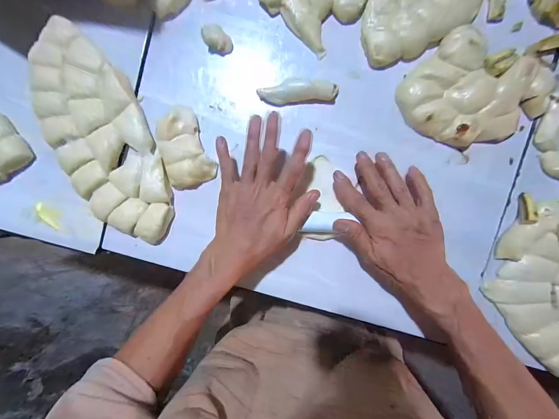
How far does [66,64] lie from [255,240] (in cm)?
31.1

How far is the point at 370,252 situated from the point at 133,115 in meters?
0.332

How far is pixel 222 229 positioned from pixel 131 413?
18.1 cm

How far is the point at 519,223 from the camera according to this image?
32.2cm

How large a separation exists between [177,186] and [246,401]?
0.830 ft

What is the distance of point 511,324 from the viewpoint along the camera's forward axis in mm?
346

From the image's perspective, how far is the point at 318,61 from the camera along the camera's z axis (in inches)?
12.85

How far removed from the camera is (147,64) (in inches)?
13.03

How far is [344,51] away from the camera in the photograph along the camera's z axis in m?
0.324

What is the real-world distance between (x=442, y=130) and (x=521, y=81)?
0.106 metres

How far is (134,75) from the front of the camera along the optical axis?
0.327 m

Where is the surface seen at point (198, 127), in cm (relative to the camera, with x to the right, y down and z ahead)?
(-10.4, -10.6, 33.2)

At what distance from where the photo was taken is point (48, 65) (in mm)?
308

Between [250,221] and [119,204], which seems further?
[119,204]

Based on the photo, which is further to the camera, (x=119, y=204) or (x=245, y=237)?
(x=119, y=204)

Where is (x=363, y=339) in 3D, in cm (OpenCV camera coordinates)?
(13.1, 20.1, 39.8)

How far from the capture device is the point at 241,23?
1.072 feet

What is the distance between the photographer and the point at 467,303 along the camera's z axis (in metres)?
0.268

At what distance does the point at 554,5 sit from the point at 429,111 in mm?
191

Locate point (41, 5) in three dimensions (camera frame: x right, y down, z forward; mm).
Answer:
(-279, -239, 302)
